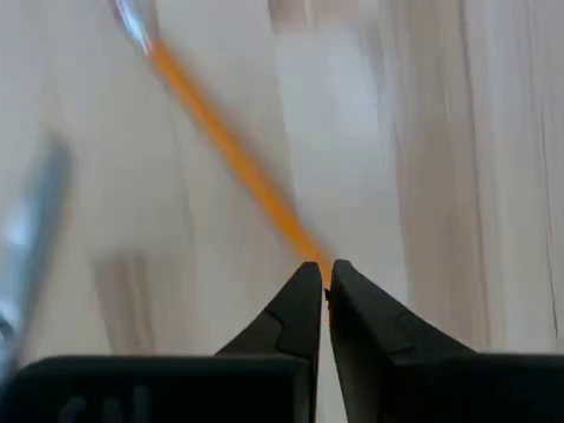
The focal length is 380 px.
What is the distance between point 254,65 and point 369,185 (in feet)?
0.226

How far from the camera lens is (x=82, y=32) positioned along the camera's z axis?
5.88 inches

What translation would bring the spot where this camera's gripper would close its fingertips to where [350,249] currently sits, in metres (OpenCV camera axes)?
(0.019, -0.002, 0.056)

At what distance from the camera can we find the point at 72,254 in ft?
0.519

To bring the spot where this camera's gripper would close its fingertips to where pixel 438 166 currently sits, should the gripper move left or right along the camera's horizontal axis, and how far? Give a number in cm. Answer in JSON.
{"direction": "right", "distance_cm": 5.6}

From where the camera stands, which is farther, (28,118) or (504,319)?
(504,319)

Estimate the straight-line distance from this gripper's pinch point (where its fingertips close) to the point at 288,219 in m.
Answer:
0.055

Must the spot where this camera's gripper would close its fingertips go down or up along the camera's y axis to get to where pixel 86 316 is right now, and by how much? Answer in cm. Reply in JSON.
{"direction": "down", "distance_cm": 2.6}

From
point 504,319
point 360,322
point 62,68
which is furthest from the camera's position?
point 504,319

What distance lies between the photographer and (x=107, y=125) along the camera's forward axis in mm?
154

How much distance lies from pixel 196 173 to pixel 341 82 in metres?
0.071

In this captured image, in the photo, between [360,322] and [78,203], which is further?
[78,203]

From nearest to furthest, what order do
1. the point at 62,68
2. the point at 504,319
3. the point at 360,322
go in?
1. the point at 360,322
2. the point at 62,68
3. the point at 504,319

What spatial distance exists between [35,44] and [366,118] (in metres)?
0.135

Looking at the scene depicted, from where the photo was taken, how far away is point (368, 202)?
0.535 feet

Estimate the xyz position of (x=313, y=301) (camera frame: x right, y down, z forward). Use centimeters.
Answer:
(0.6, 1.8, 7.7)

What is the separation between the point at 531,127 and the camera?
0.163 meters

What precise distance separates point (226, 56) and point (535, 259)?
0.162 meters

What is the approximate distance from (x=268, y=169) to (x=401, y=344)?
109 mm

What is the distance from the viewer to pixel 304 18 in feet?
0.503

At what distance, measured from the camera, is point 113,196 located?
0.157 metres

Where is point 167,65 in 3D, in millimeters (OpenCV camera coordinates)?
(-46, -59, 152)

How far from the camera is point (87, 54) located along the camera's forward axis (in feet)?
0.493

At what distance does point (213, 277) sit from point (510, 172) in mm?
138

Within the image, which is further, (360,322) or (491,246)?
(491,246)

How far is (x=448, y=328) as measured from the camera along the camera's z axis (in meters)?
0.171

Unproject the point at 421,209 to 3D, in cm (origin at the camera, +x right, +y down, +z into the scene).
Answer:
(6.1, -0.1, 16.5)
